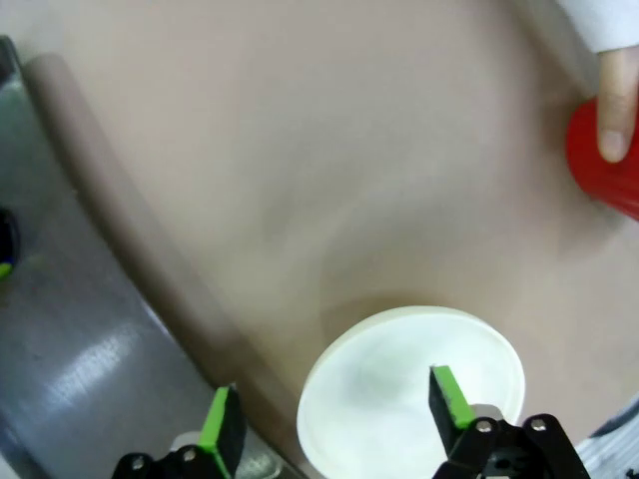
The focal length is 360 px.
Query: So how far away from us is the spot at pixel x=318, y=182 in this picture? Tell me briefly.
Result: Close to 18.5 cm.
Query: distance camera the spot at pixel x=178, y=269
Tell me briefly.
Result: The depth is 19.5 cm.
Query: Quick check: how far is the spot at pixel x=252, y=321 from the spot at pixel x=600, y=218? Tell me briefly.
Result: The distance is about 23.0 cm.
